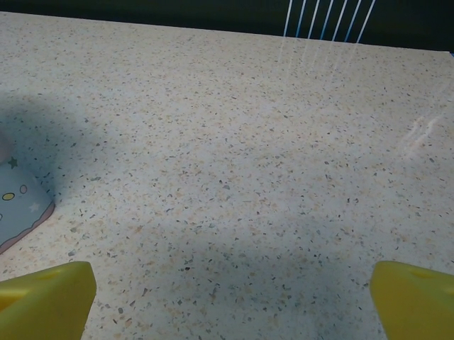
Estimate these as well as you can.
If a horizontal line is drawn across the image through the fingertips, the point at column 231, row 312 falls below it.
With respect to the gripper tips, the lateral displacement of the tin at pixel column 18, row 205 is 0.128 metres left.
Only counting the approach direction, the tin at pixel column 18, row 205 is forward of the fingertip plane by 0.071 metres.
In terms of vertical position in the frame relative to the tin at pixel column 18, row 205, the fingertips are further down.
